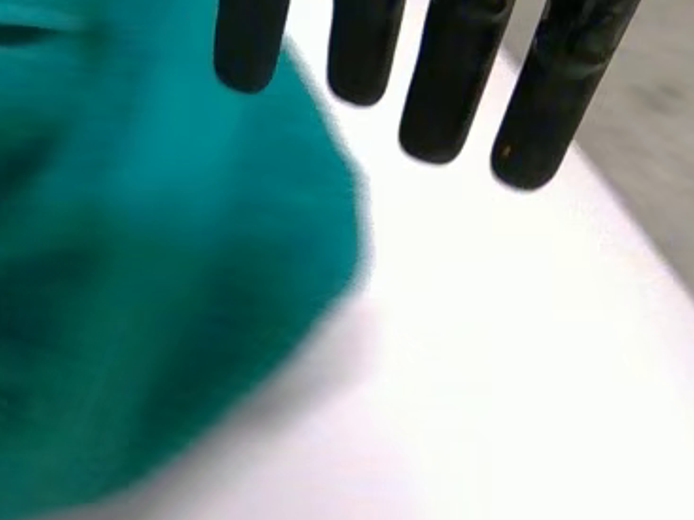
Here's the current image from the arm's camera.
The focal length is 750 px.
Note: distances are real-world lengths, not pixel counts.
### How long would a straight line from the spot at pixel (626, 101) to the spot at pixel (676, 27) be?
Approx. 61 mm.

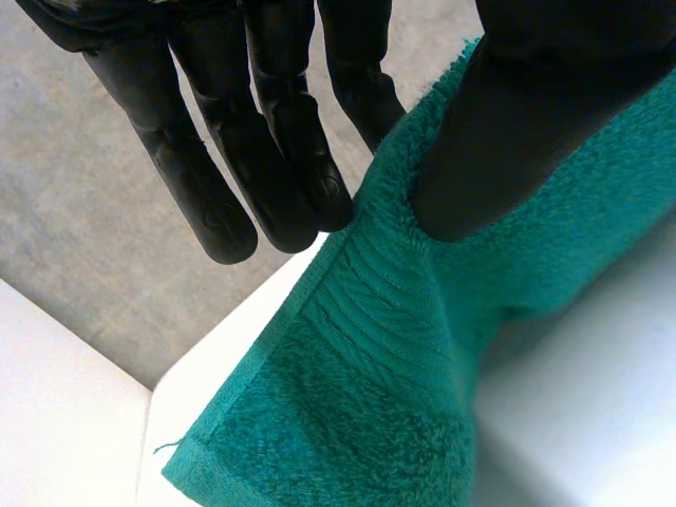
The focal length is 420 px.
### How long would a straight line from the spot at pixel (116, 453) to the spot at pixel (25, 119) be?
Approx. 505 mm.

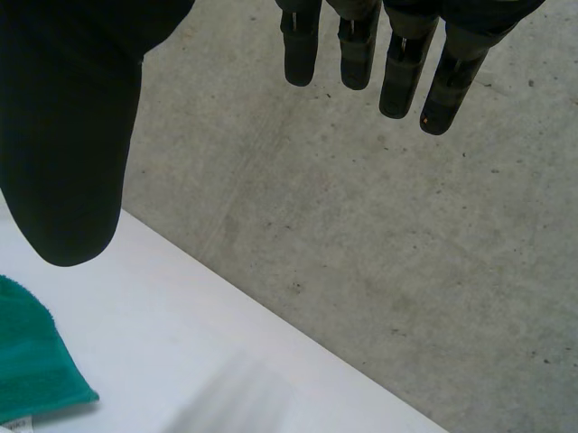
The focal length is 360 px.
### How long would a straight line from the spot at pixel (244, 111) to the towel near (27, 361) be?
Approx. 538 mm.

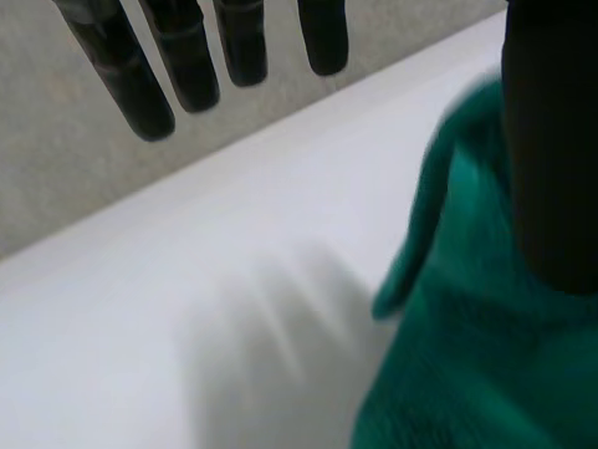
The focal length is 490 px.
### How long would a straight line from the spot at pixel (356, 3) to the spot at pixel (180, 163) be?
Approx. 319 mm.

